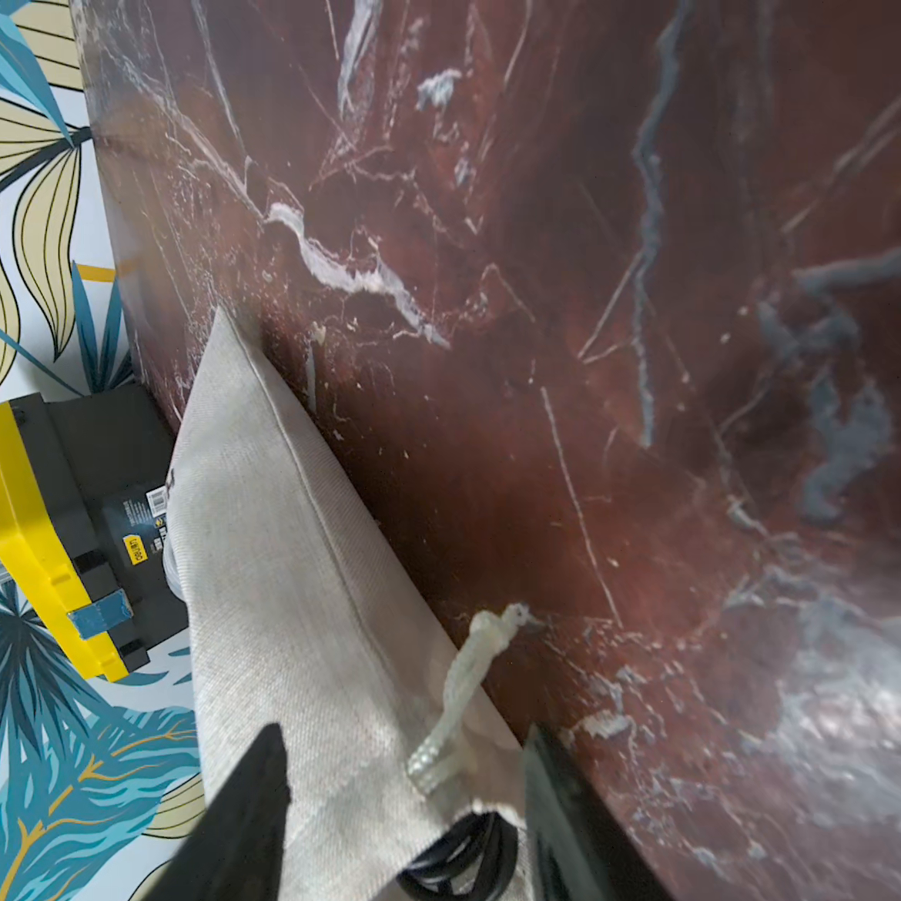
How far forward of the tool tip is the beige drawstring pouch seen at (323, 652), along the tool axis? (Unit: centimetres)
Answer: 5 centimetres
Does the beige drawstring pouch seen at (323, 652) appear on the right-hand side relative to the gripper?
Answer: no
